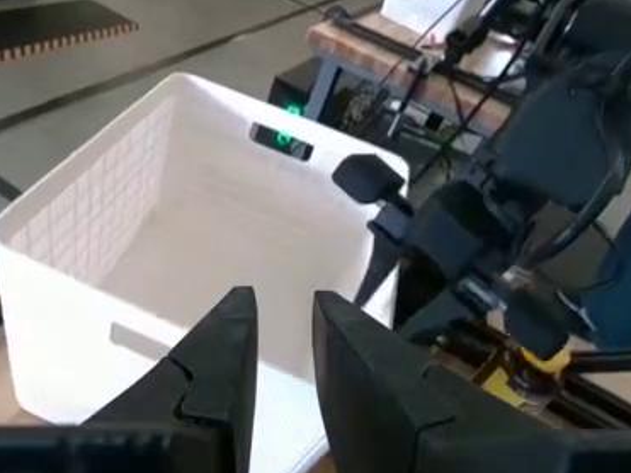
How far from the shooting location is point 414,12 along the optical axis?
1.964m

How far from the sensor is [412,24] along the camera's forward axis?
1.984 m

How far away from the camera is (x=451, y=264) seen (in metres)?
0.344

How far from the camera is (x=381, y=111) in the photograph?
263.6cm

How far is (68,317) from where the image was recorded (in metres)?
0.384

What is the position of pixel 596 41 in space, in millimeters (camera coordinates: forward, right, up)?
(340, 161, 114)

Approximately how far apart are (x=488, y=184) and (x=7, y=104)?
247.0cm

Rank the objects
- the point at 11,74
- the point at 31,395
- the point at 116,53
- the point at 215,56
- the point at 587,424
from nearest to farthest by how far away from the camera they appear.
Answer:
the point at 31,395 → the point at 587,424 → the point at 11,74 → the point at 116,53 → the point at 215,56

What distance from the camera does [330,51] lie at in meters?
1.711

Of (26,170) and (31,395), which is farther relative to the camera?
(26,170)

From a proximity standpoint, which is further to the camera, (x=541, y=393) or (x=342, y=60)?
(x=342, y=60)

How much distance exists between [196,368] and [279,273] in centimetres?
64.7

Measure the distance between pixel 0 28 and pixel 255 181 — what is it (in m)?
2.815

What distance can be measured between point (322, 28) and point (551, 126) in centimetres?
156.0

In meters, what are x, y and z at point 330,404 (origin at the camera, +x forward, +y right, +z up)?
(0.092, 0.002, -0.027)

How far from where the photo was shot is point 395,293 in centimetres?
43.3

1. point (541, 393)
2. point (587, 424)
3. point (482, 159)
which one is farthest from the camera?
point (587, 424)

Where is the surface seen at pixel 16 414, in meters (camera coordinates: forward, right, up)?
(0.481, -0.278, -0.166)

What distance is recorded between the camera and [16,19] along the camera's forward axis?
2.882 metres

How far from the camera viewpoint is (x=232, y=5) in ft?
13.786

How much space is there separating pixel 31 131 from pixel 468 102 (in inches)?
67.97

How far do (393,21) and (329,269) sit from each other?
153.4 centimetres

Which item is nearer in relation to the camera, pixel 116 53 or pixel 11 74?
pixel 11 74
